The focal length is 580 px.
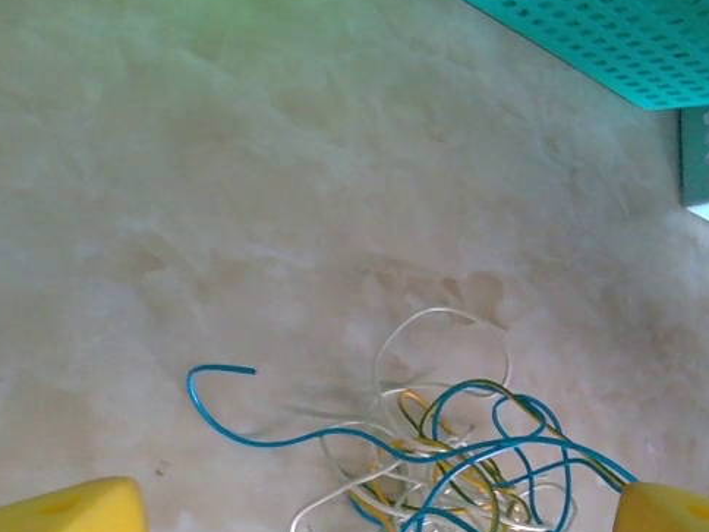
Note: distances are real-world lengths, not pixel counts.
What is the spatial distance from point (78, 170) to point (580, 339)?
0.25 metres

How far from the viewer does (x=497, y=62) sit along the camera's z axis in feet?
0.99

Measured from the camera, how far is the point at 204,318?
0.20 m

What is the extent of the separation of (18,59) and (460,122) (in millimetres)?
183

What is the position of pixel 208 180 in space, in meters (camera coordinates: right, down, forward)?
(-0.051, -0.030, 0.206)

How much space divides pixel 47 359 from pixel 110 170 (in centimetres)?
6.2

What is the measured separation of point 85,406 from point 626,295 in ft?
0.96

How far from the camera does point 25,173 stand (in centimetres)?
17.5

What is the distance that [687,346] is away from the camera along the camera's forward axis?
1.205ft

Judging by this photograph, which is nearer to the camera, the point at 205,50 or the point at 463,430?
the point at 205,50

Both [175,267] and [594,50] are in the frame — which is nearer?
[175,267]

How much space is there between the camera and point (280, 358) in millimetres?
210

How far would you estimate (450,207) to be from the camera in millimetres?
268

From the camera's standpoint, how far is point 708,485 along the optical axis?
356 millimetres

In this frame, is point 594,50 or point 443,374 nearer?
point 443,374

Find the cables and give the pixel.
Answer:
(444,500)

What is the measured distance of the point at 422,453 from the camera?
0.762 feet

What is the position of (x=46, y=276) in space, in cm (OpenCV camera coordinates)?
(-9.1, 0.3, 17.3)
